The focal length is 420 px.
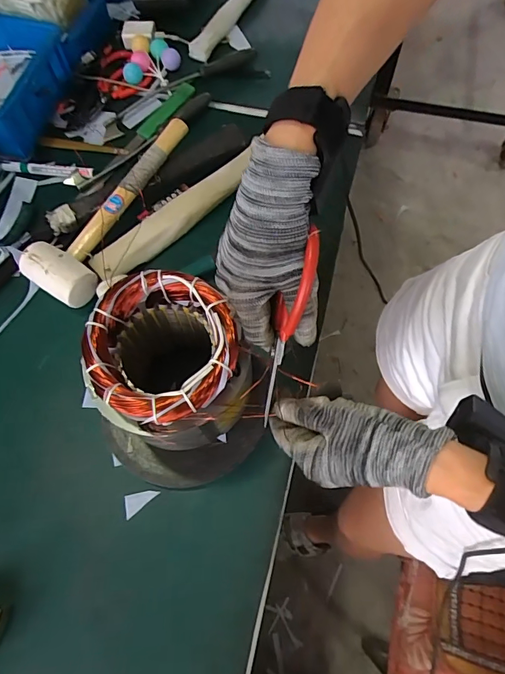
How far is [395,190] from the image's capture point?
4.831 ft

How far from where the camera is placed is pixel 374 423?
0.285 metres

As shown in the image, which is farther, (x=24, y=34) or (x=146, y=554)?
(x=24, y=34)

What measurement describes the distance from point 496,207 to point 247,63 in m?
1.195

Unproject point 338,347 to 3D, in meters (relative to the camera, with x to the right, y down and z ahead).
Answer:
(0.263, 0.033, 1.271)

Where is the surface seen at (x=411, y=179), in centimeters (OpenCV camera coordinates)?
(56.9, -56.2, 148.9)

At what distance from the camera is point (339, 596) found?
1046mm

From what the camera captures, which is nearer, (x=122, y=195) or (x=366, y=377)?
(x=122, y=195)

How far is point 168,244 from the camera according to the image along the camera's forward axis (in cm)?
56.3

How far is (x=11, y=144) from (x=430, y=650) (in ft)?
2.992

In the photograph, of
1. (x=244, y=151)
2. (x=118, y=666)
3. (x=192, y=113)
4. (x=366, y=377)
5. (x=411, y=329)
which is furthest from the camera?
(x=366, y=377)

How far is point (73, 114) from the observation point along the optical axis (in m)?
0.644

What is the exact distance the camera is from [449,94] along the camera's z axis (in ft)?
5.458

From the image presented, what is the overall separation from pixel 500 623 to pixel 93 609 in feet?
1.779

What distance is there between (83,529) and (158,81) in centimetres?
65.0

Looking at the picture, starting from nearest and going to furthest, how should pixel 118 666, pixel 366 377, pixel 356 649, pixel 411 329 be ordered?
pixel 118 666 < pixel 411 329 < pixel 356 649 < pixel 366 377

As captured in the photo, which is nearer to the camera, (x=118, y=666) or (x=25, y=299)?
(x=118, y=666)

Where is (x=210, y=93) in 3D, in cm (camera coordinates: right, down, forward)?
(-6.7, -38.3, 65.6)

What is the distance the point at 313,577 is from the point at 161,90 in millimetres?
1119

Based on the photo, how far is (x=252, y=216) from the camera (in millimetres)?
287

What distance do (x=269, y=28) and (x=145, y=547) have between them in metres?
0.813

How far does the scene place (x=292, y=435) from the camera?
320mm

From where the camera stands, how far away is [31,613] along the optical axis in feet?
1.397
